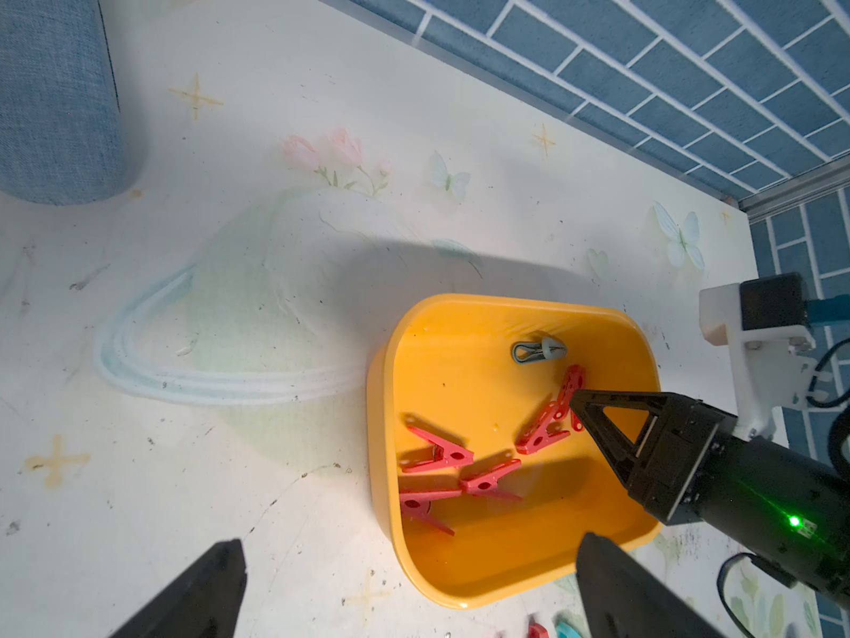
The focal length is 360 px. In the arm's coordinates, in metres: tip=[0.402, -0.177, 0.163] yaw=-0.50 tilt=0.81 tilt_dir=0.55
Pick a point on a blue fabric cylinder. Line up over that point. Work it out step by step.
Blue fabric cylinder: at (33, 98)
Spot straight below the gripper: (301, 472)
Error right in the image: about -0.139 m
Error up in the image: about 0.169 m
Image right, in the arm's axes = (cos(yaw), sin(yaw)) = (cos(-0.50), sin(-0.50)) = (0.878, -0.479)
Image up, in the arm's axes = (-sin(yaw), cos(yaw)) = (0.479, 0.878)
Move = error right * image right + error up * image up = -0.139 * (0.878, -0.479) + 0.169 * (0.479, 0.878) = (-0.041, 0.215) m
Goal = tip + move = (0.402, -0.177) + (-0.041, 0.215) = (0.361, 0.038) m
Length of the move = sqrt((-0.041)^2 + 0.215^2) = 0.219 m
Lined up to begin with (within 0.02 m)? 0.219 >= 0.02, so no
